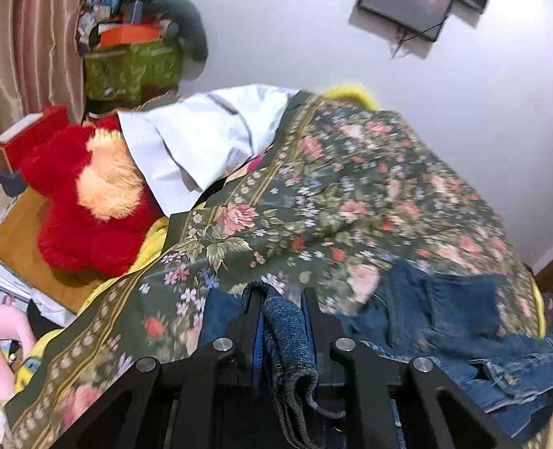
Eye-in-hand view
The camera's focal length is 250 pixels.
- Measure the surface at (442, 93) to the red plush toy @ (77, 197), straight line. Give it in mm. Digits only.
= 1478
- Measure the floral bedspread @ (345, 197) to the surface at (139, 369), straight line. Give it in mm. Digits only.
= 401
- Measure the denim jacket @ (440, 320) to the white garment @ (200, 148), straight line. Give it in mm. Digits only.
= 432
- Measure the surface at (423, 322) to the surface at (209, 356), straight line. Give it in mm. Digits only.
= 283
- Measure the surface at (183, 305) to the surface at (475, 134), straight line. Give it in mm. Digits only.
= 1569
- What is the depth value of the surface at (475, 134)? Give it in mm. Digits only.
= 1032
